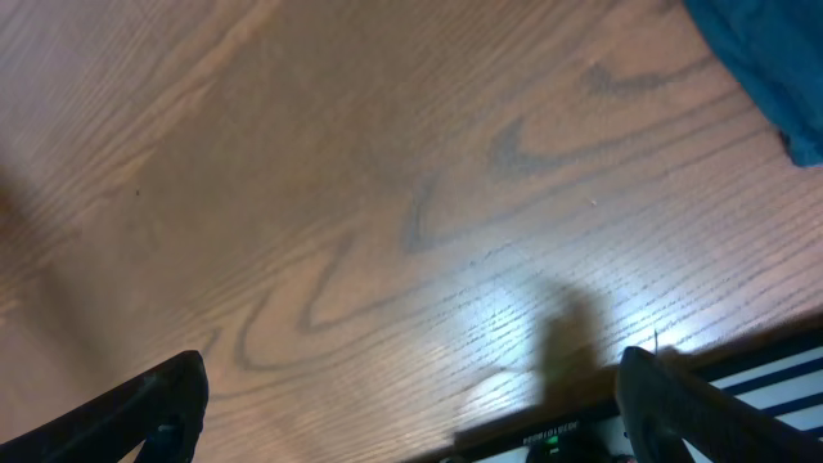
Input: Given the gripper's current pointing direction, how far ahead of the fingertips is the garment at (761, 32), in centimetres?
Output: Around 17.4 cm forward.
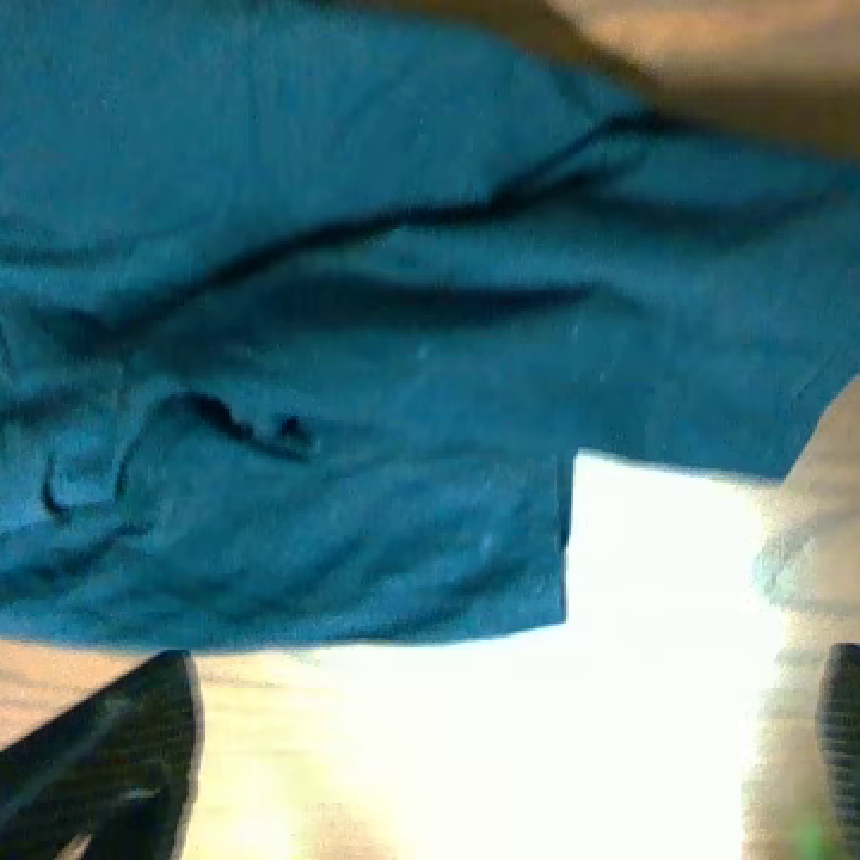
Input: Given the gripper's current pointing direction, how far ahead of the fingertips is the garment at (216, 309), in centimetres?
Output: Around 22.1 cm forward.
